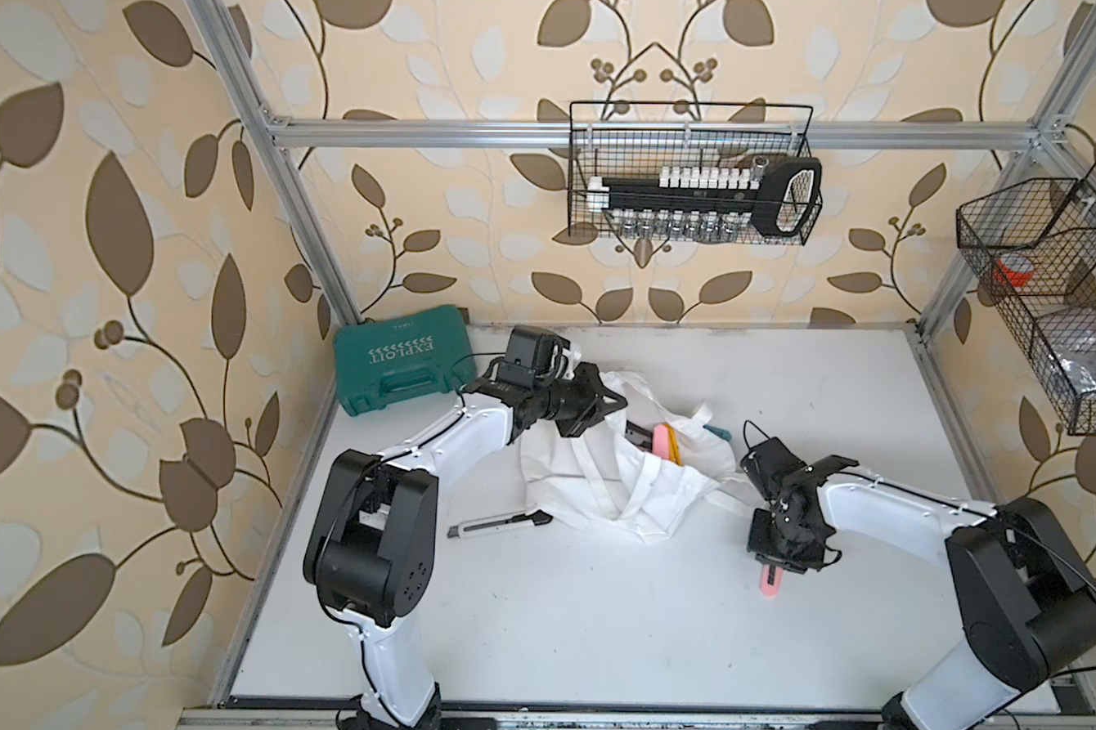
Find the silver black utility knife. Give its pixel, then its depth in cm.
(508, 519), 95.5 cm
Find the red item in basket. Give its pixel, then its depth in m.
(1014, 268), 0.887 m
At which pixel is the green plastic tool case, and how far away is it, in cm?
(426, 352), 112.2 cm
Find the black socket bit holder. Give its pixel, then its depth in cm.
(672, 204), 87.0 cm
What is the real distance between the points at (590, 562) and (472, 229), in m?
0.617
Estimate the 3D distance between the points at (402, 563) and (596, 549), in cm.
46.8
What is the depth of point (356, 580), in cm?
50.4
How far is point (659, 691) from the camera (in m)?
0.813
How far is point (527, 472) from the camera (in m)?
1.003
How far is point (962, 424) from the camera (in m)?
1.133
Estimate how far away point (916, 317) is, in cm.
126.2
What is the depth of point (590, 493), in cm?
95.6
